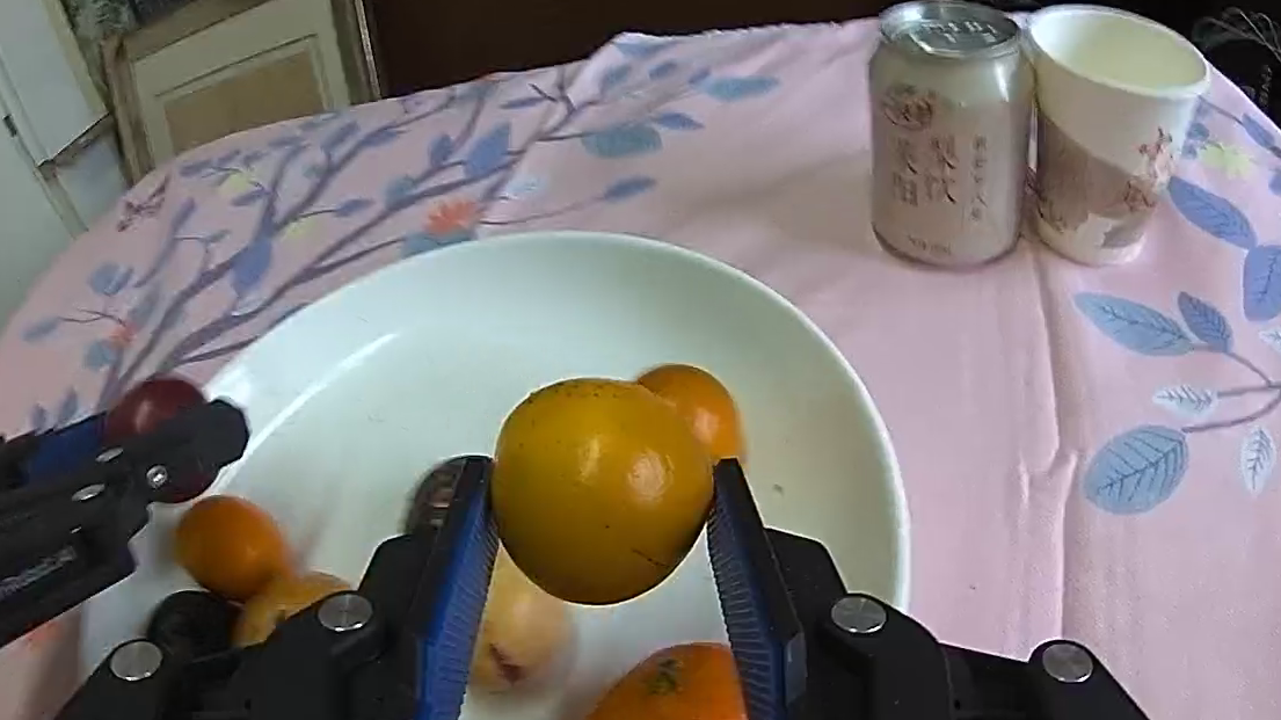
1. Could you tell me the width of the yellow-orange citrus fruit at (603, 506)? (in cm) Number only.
3.6
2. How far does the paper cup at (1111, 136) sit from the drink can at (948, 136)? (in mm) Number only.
60
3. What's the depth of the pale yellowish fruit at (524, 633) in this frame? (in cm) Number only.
15.4
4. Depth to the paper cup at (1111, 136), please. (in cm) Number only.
19.3
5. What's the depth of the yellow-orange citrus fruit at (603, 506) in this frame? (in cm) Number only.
10.4
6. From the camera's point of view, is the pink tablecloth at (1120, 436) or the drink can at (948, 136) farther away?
drink can
